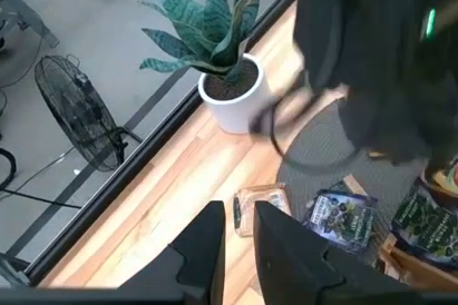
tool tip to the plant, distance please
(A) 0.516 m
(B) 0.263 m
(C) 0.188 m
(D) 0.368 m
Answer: D
